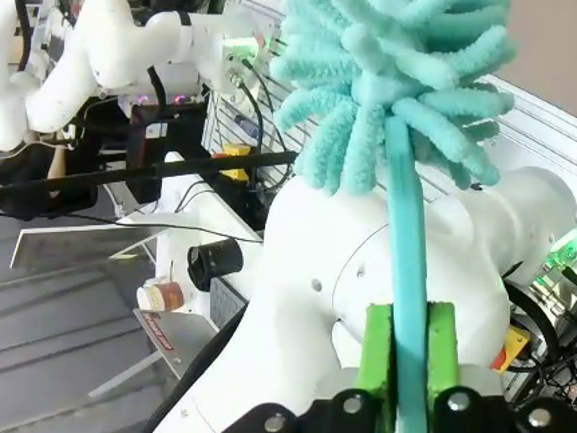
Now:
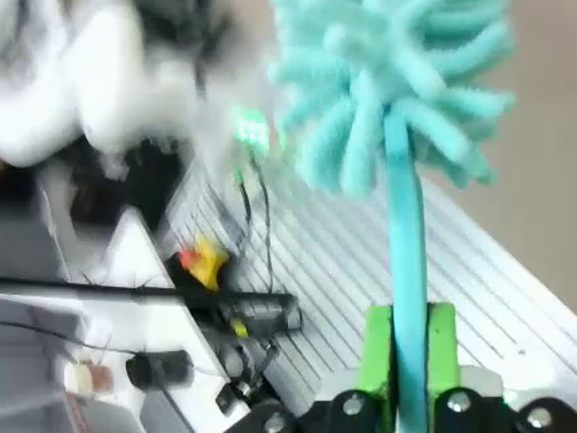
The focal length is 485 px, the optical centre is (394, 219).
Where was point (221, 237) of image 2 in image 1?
[241, 136]
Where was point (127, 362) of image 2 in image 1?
[189, 269]
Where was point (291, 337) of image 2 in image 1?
hidden
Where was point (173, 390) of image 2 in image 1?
[227, 274]
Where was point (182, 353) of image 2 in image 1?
[230, 239]
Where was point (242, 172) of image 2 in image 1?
[240, 73]
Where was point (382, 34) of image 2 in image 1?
moved
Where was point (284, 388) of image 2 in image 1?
hidden
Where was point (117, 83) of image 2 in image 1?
[110, 33]
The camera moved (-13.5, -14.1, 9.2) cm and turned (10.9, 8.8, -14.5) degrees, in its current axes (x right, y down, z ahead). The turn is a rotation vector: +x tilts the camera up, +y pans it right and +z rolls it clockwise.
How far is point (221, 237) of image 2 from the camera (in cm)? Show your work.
In image 1: (241, 136)
Lens distortion: too large to triangulate
Depth ≈ 100.7 cm
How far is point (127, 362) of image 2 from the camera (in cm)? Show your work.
In image 1: (189, 269)
Lens distortion: too large to triangulate
Depth ≈ 87.6 cm
